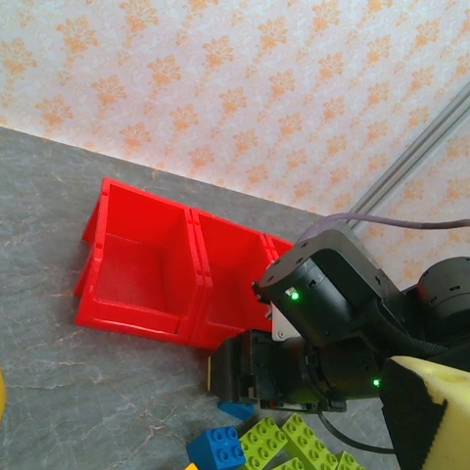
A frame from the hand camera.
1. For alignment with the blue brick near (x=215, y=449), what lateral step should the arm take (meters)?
0.024 m right
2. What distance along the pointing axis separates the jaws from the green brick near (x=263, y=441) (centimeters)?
~18.3 cm
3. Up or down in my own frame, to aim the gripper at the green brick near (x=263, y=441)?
down
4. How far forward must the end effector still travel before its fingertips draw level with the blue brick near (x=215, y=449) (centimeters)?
~14.4 cm
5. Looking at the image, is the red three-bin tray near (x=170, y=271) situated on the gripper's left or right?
left
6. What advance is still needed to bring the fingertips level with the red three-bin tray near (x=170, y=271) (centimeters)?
~34.6 cm
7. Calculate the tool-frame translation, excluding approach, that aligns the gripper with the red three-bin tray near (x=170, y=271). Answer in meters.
0.023 m left, 0.179 m down
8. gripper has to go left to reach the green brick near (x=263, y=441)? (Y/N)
N
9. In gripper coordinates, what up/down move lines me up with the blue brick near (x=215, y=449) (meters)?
0.233 m down
